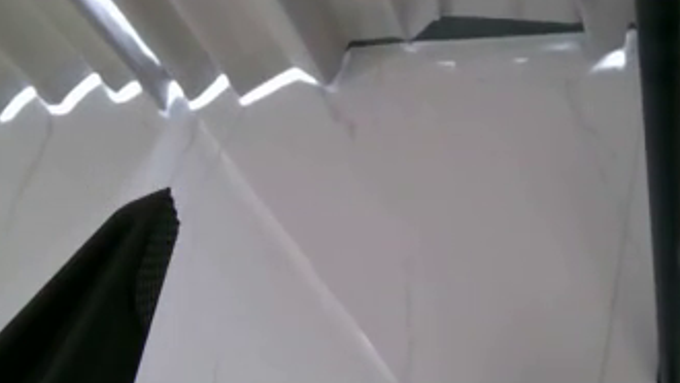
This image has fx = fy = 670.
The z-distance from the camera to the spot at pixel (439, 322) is 0.95 metres.
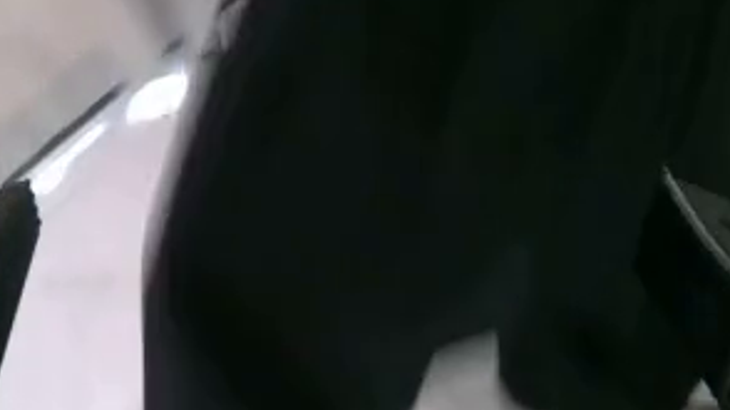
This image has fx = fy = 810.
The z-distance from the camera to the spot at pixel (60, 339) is 1.27 metres.
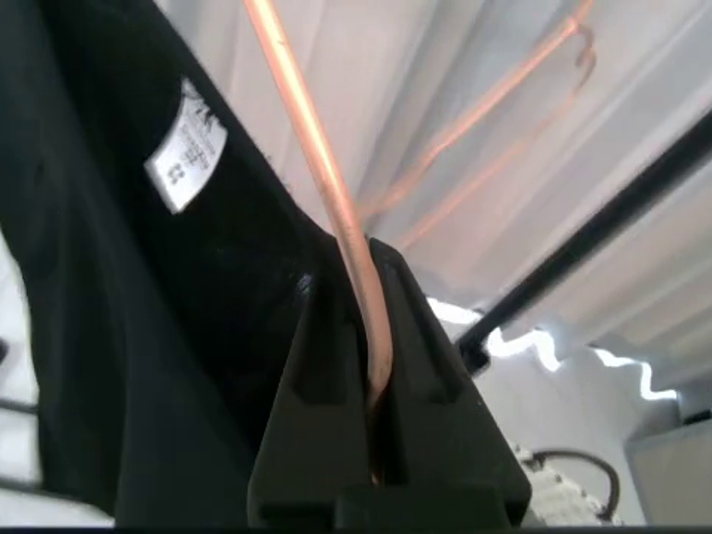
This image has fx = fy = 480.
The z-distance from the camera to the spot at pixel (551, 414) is 1.43 metres.
